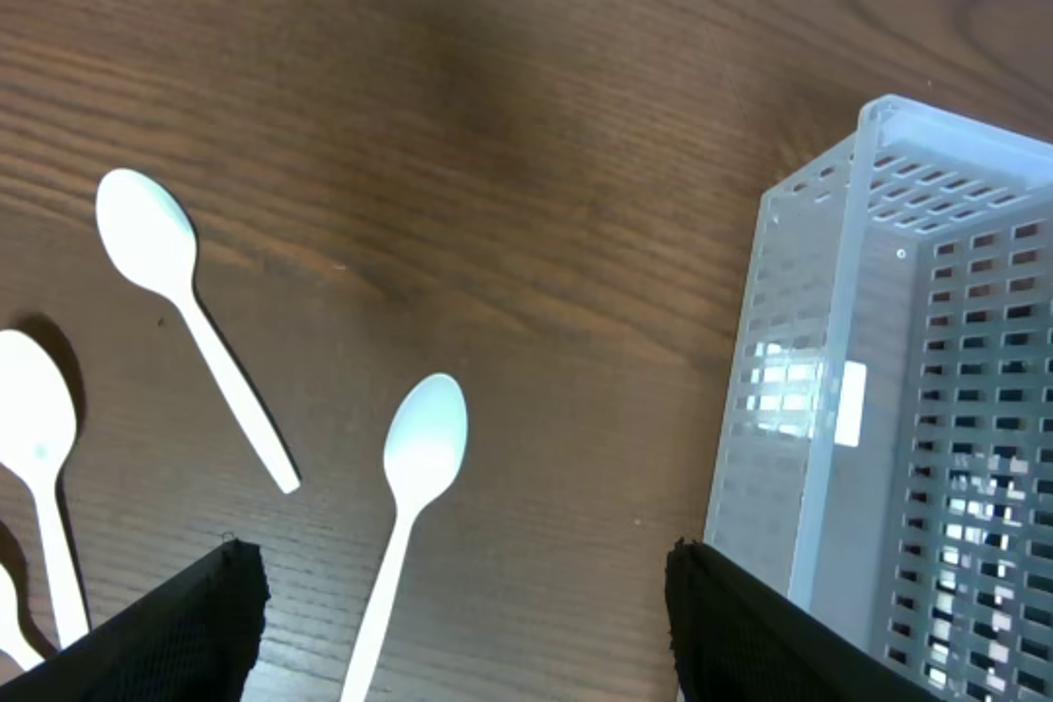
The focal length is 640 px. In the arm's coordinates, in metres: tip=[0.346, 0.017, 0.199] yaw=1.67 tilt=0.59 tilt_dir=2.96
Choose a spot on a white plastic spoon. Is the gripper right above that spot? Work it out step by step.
White plastic spoon: pixel (426, 441)
Going straight down, the gripper lands at: (377, 468)
Offset right in the image ≈ 0.022 m
Offset up in the image ≈ 0.013 m
Image right, in the arm's axes = (cos(yaw), sin(yaw)) = (cos(1.67), sin(1.67)) = (-0.099, 0.995)
Image up, in the arm's axes = (-sin(yaw), cos(yaw)) = (-0.995, -0.099)
Move = offset right × image right + offset up × image up = 0.022 × (-0.099, 0.995) + 0.013 × (-0.995, -0.099) = (-0.015, 0.021) m
New position = tip + move = (0.346, 0.017) + (-0.015, 0.021) = (0.331, 0.038) m
Distance to move = √((-0.015)² + 0.021²) = 0.026 m
Lined up (within 0.02 m)? 0.026 ≥ 0.02, so no
